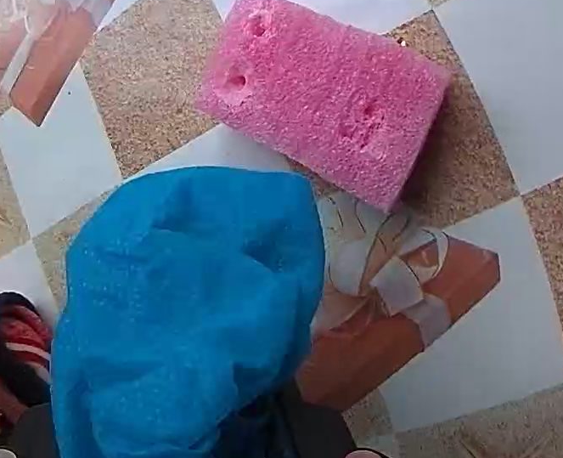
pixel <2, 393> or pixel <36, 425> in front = pixel <36, 425>
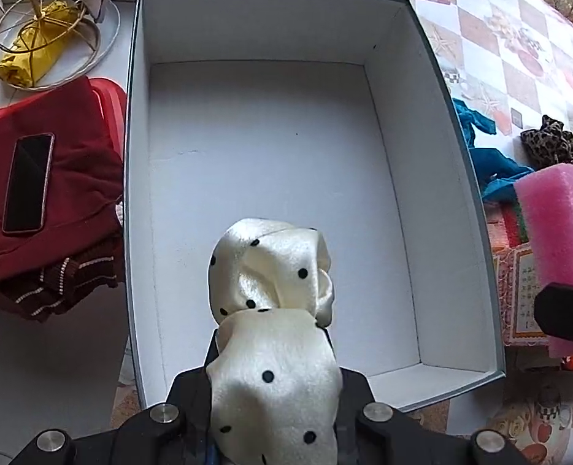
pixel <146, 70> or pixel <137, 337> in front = pixel <137, 337>
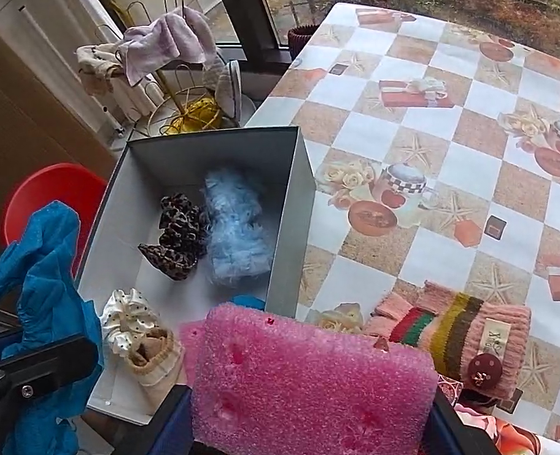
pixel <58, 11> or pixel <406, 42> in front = pixel <406, 42>
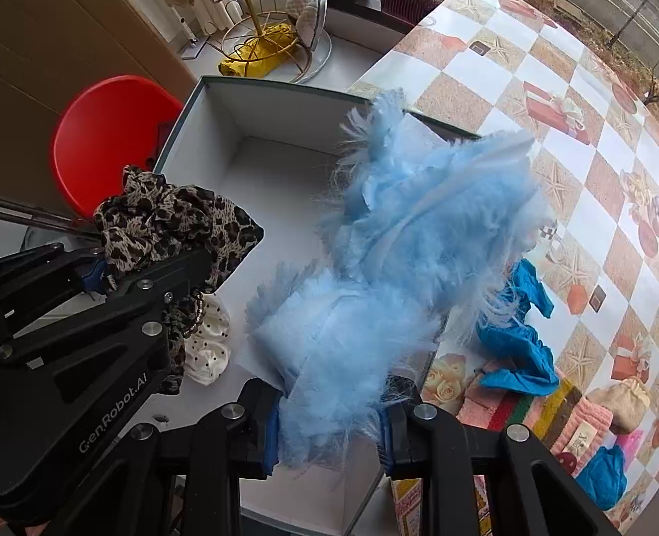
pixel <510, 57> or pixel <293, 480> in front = pixel <293, 480>
